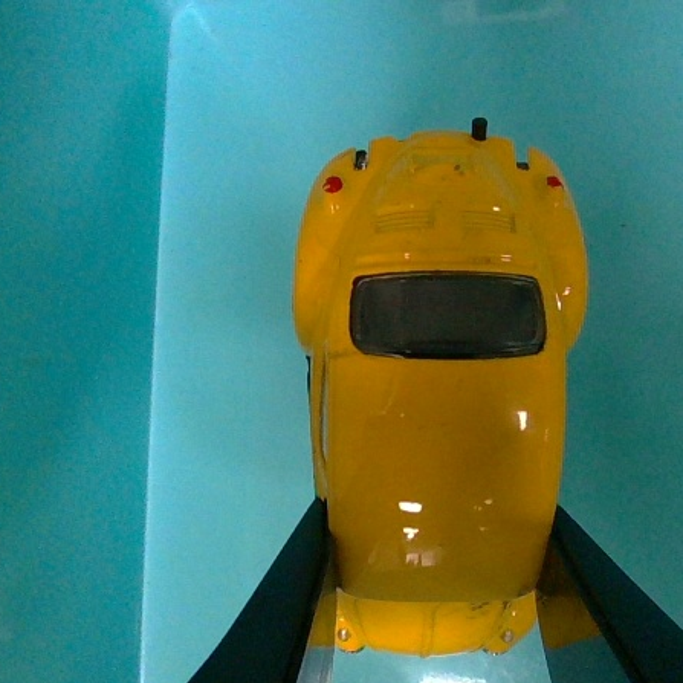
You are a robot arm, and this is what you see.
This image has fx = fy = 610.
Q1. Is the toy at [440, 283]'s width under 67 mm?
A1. Yes.

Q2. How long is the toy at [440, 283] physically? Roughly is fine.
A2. End to end, the toy at [440, 283] spans about 81 mm.

